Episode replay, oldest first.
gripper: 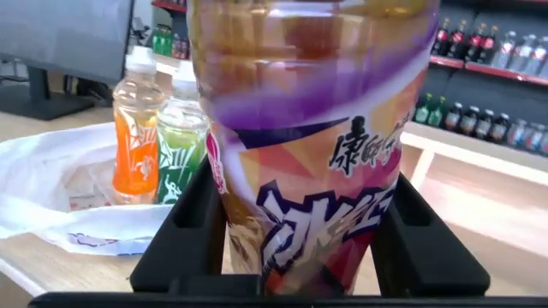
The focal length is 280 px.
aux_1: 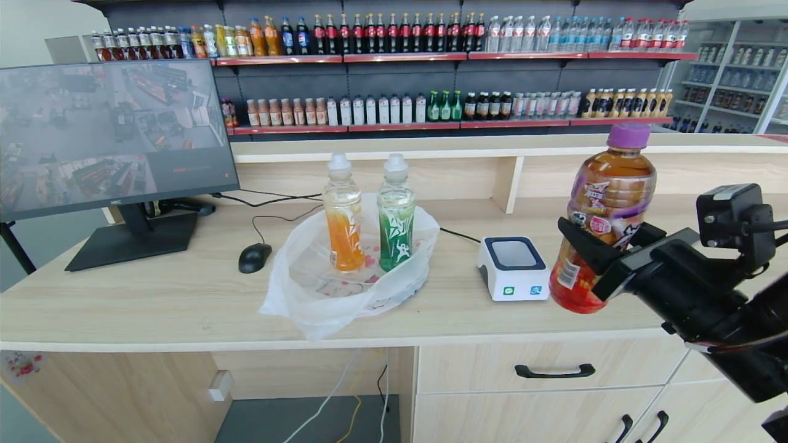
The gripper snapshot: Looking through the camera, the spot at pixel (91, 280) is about 29.9 cm away.
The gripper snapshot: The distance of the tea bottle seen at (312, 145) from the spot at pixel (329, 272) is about 4.8 cm.
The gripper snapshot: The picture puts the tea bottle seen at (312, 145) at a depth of 6.1 cm.
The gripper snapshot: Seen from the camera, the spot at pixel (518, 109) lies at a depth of 121.7 cm.
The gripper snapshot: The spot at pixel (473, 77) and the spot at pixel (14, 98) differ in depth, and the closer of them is the spot at pixel (14, 98).
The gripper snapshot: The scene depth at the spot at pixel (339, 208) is 7.2 cm.
